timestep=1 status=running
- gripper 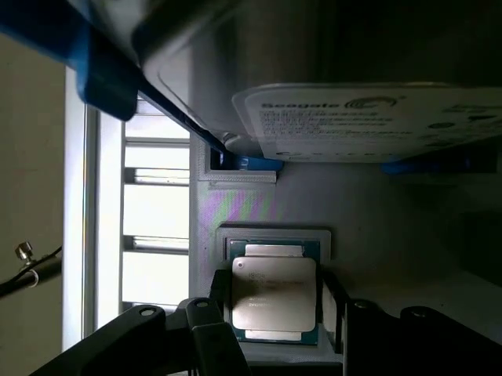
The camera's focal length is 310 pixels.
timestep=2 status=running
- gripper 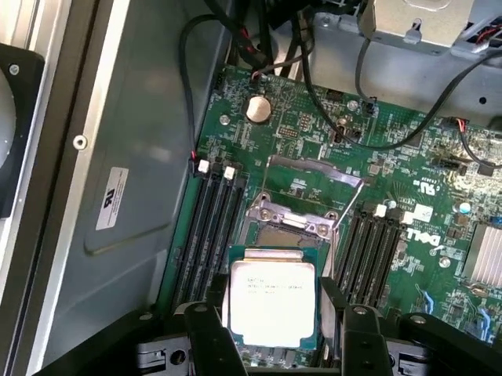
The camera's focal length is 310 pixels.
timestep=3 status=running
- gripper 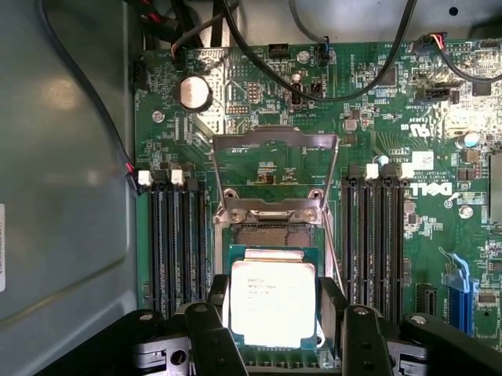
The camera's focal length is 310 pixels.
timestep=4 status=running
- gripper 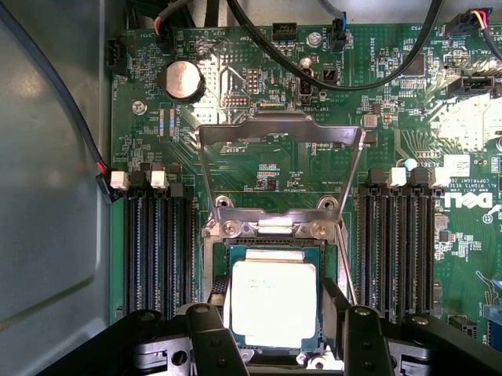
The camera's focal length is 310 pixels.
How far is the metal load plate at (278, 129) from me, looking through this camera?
About 4.3 inches.
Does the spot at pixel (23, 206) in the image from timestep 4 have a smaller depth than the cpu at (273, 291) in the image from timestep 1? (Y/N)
Y.
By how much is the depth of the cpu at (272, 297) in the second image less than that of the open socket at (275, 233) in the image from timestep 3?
2.1 inches.
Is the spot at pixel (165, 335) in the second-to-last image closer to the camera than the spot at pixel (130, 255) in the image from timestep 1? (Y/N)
Y.
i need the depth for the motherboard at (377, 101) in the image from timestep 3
About 7.7 inches.
